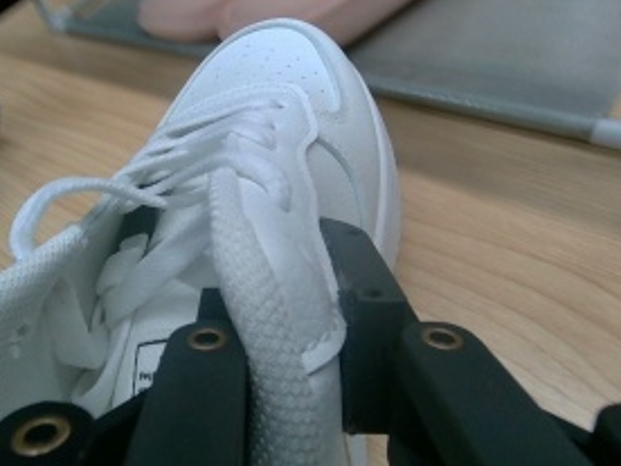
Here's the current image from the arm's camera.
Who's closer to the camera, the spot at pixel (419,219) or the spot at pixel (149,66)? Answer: That would be the spot at pixel (419,219).
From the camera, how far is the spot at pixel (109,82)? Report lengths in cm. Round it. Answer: Somewhere near 35 centimetres.
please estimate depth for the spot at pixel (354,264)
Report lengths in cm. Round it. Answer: Depth: 9 centimetres.
